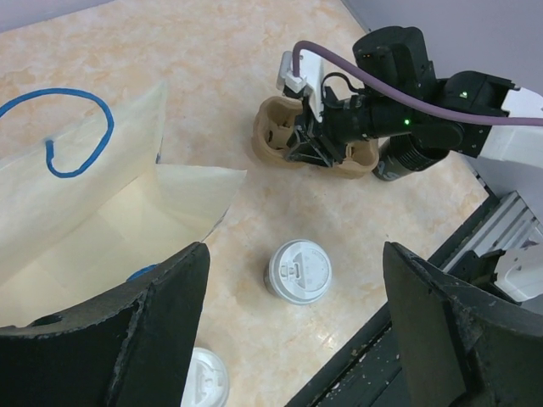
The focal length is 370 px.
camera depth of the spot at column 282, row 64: 41.1 cm
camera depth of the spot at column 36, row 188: 32.4 cm
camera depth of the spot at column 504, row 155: 36.1 cm
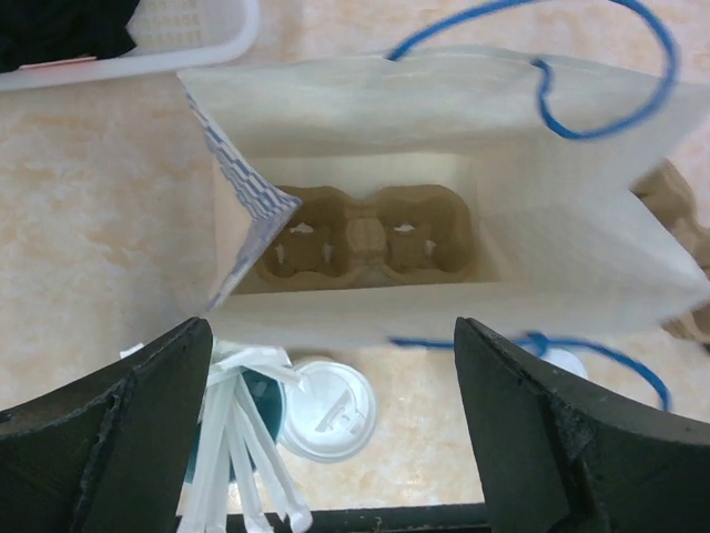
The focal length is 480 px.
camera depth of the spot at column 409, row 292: 42.4 cm
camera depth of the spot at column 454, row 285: 44.9 cm
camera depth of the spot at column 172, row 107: 45.8 cm
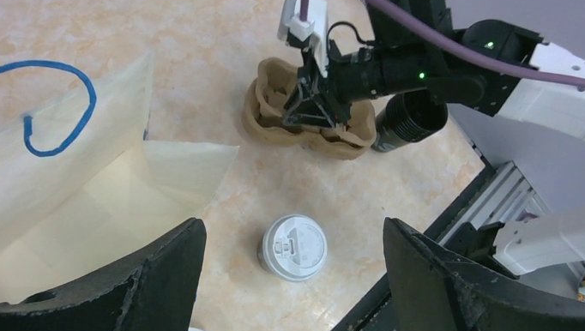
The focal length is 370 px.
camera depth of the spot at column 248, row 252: 56.0 cm
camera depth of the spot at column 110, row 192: 51.8 cm
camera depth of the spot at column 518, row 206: 79.3 cm
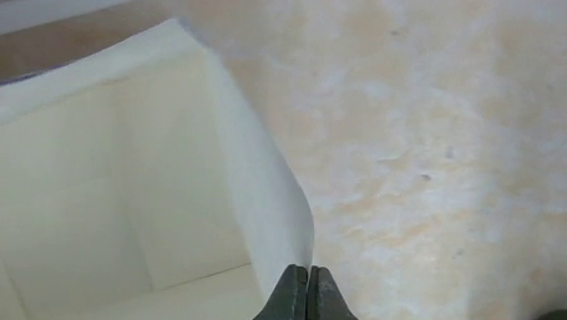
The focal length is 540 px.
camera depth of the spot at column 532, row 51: 40.0 cm
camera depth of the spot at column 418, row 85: 39.7 cm
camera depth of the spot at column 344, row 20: 38.5 cm
